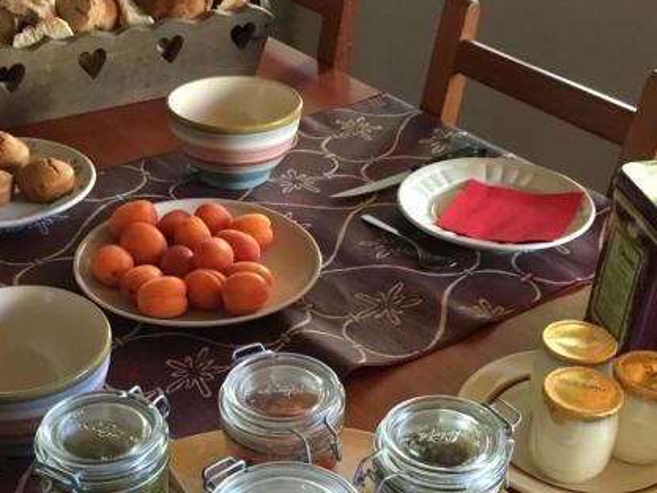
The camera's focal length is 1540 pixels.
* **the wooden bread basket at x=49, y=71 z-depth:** 162 cm
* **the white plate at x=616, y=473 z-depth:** 113 cm
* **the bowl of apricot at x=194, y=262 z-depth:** 134 cm
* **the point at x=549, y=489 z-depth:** 111 cm
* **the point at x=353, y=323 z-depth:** 132 cm
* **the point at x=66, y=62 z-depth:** 162 cm
